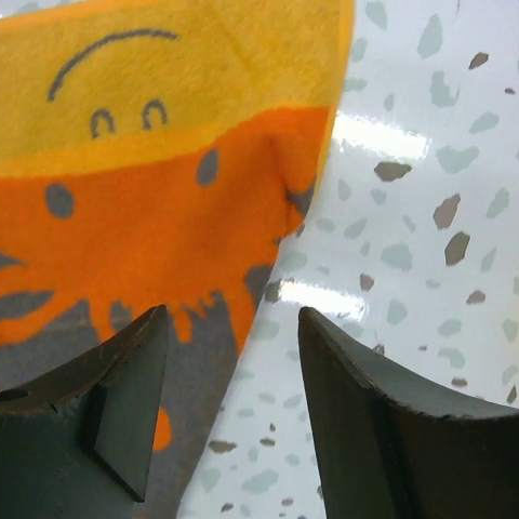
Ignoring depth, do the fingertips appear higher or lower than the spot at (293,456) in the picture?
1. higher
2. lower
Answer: 1
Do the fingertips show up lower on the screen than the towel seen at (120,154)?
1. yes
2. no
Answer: 1
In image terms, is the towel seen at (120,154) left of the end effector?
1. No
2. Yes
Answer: 2
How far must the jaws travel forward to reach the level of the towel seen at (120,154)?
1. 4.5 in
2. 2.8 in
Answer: 1
